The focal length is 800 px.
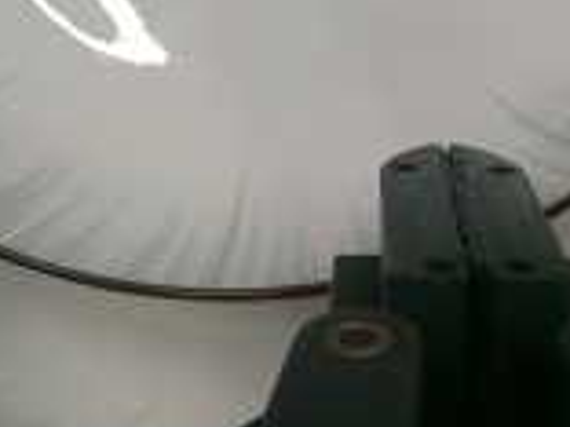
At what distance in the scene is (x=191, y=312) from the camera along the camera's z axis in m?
0.134

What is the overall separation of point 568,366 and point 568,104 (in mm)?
85

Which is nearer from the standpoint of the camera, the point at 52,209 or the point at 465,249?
the point at 465,249

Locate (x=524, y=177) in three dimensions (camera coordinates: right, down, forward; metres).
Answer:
(0.029, -0.004, 0.094)

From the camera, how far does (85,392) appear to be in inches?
4.90

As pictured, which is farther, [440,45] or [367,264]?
[440,45]

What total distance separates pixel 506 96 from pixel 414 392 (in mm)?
95

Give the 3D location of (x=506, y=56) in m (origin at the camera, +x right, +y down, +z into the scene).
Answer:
(0.043, -0.031, 0.150)

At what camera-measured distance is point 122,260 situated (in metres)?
0.134

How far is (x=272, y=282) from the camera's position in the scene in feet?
0.427

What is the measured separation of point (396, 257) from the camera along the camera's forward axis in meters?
0.080

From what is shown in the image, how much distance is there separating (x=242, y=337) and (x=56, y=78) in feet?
0.213

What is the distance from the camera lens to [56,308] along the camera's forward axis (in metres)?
0.133

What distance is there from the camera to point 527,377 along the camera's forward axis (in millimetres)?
75

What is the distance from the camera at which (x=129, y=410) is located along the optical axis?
0.403 ft

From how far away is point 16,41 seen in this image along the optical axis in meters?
0.160

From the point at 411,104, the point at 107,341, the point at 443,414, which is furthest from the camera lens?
the point at 411,104

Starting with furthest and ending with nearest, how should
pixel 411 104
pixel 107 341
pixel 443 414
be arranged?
pixel 411 104, pixel 107 341, pixel 443 414

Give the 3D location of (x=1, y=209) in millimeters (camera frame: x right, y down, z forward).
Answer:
(-46, -1, 136)

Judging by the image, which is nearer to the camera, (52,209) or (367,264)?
(367,264)

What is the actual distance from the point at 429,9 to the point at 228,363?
82 millimetres

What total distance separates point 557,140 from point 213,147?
2.47 inches

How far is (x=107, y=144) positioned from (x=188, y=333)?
4.1cm
